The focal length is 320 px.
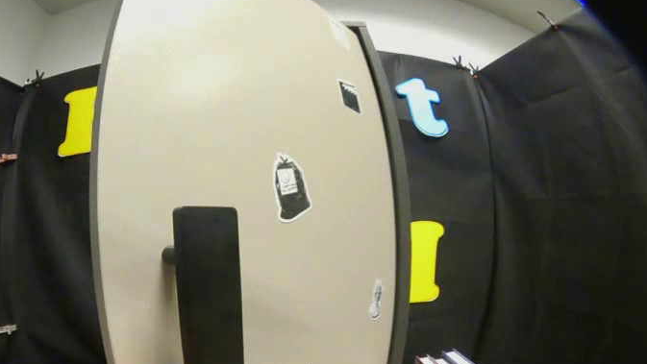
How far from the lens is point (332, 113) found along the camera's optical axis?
0.287 m

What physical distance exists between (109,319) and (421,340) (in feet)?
3.545

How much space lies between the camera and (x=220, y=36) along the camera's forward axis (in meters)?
0.181

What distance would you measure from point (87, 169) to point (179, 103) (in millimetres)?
868

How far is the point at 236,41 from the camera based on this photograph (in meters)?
0.193

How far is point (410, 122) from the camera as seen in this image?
1.059 meters

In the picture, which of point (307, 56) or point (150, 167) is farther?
point (307, 56)

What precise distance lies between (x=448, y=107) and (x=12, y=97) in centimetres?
167.2

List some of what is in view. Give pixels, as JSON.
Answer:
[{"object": "door", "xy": [266, 270]}]

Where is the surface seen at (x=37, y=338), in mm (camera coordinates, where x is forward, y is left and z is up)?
(545, 915, -559)

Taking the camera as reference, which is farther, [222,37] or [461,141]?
[461,141]

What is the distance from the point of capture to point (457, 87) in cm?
114.2

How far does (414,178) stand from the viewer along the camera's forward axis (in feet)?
3.327

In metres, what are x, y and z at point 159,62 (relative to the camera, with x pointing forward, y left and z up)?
(0.134, 0.078, 0.076)

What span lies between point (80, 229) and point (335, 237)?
0.850 m

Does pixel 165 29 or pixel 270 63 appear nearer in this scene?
pixel 165 29

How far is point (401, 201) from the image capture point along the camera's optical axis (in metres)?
0.392

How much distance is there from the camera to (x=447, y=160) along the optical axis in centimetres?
105.1
